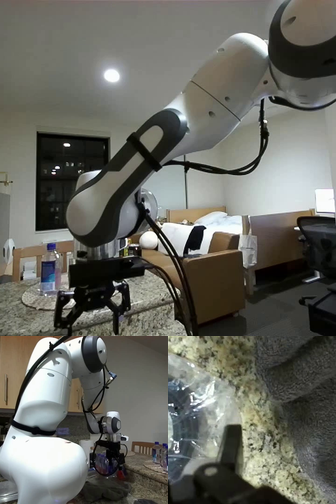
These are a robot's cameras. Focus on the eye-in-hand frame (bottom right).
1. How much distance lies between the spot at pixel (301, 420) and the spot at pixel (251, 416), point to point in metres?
0.052 m
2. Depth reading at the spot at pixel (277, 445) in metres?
0.370 m
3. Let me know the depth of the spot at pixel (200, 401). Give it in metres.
0.334 m
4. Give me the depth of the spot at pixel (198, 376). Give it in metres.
0.331 m
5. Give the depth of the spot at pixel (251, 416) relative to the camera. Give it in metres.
0.356 m
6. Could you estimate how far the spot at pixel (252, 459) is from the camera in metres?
0.378 m
